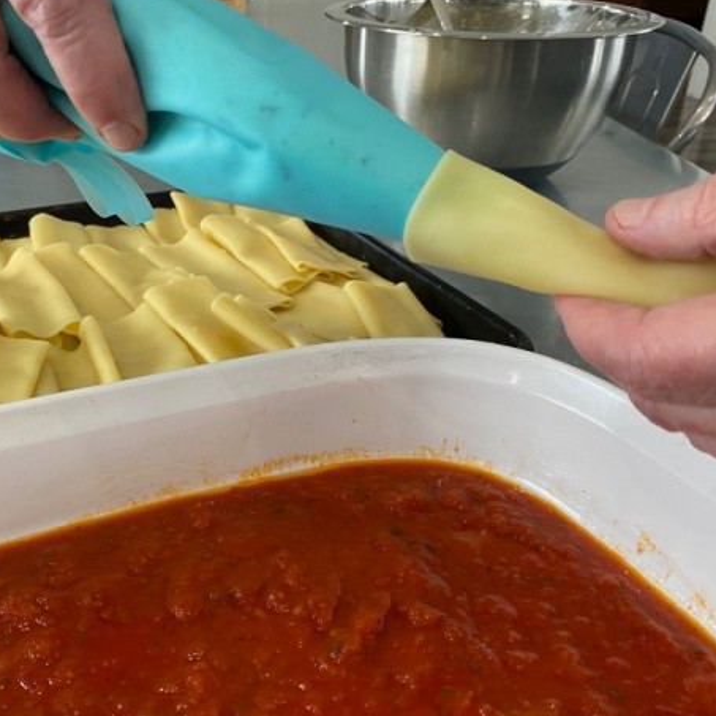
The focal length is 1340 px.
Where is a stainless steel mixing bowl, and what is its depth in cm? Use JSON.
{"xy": [493, 71], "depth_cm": 96.1}
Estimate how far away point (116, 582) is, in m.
0.758
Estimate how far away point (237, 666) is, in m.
0.716
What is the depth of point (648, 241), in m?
0.621
